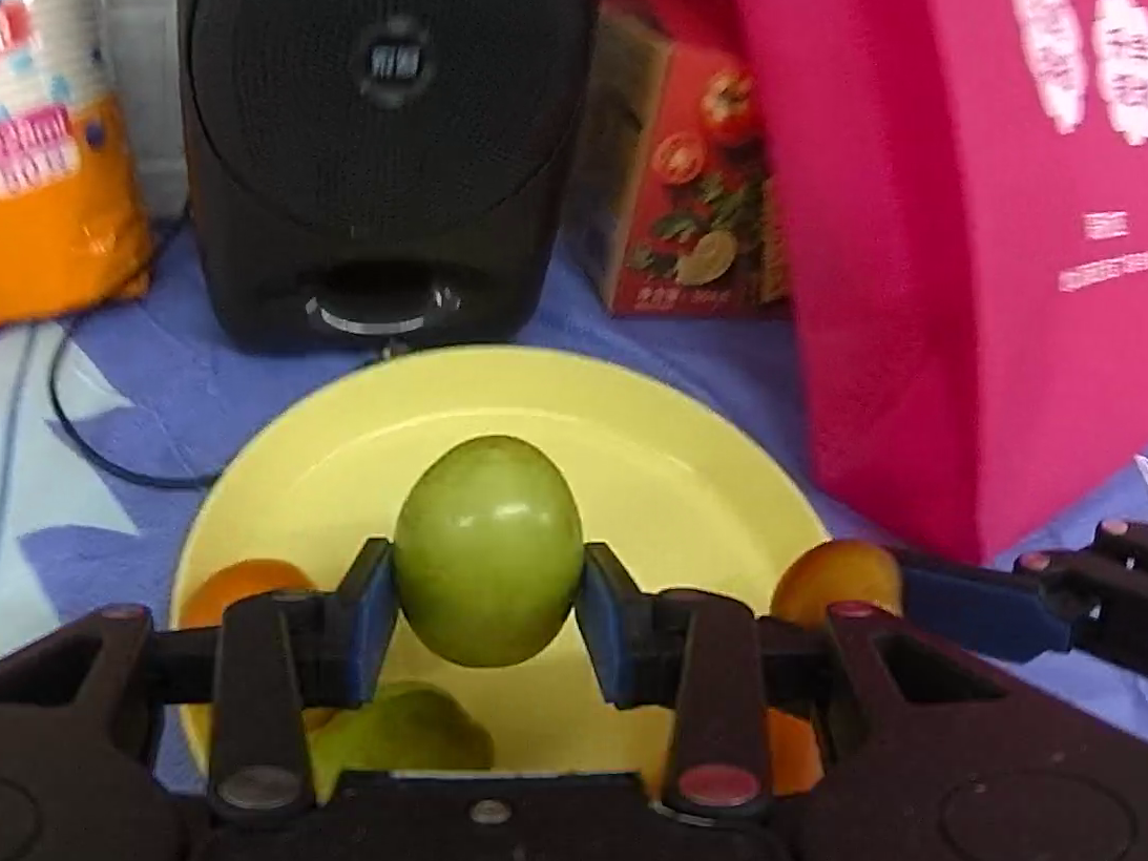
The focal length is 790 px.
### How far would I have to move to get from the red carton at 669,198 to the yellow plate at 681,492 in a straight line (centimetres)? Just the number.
10.9

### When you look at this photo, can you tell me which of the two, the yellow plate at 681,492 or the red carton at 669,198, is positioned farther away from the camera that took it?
red carton

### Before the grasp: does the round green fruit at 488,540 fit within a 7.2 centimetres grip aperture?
Yes

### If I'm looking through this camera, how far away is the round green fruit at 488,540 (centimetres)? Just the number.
12.8

